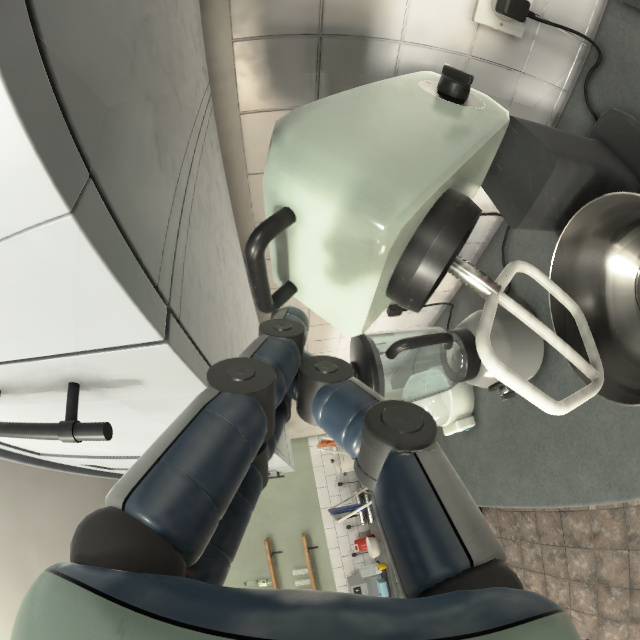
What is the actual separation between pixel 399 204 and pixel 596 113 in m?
0.484

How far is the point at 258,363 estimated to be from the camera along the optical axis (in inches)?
3.19

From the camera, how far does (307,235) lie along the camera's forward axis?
0.545ft

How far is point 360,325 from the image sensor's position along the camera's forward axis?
0.205 meters

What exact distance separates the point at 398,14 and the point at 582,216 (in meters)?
0.305

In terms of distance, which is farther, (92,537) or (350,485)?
(350,485)

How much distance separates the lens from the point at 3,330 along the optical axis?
9.8 centimetres

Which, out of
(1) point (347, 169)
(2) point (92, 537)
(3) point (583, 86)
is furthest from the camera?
(3) point (583, 86)

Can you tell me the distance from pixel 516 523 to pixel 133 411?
2.511 metres

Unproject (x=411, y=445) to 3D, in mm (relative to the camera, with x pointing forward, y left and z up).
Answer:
(70, -22, -30)

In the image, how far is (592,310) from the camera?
0.964 feet

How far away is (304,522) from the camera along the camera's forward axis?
7.881 feet

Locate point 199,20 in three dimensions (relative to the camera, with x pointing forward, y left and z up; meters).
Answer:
(0.200, 0.124, 0.307)

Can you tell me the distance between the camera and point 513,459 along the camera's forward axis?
0.605 meters

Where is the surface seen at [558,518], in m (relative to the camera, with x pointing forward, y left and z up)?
(1.228, -1.429, -1.190)

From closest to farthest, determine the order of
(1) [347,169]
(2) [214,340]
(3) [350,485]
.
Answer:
1. (1) [347,169]
2. (2) [214,340]
3. (3) [350,485]

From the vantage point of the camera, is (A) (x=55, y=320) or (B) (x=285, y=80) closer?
(A) (x=55, y=320)

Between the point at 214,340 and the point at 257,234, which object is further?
the point at 214,340

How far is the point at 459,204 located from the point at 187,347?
0.179m

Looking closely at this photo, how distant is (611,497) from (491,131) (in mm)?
591

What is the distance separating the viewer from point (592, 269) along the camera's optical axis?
28.7cm

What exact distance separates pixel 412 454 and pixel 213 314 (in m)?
0.224

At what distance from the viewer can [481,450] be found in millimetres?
746
